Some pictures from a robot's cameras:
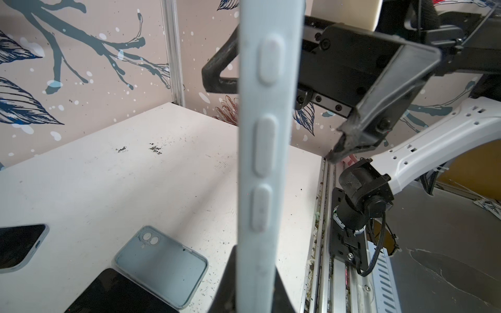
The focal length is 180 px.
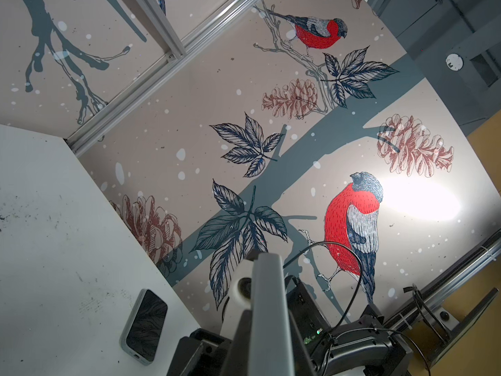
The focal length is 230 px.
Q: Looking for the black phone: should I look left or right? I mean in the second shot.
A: Left.
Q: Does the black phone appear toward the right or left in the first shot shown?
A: Left.
